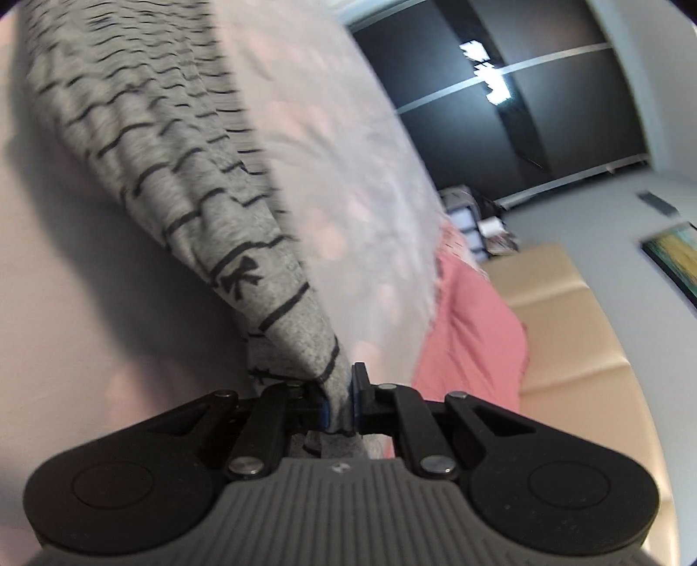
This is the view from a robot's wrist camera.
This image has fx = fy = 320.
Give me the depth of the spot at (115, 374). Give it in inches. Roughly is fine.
5 in
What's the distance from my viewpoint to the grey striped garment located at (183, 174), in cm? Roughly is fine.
9 cm
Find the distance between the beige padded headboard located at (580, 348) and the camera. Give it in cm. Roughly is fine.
83 cm
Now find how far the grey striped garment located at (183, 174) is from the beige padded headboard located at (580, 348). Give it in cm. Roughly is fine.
110 cm
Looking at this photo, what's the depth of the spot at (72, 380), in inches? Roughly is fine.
4 in
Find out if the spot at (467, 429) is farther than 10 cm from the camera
no
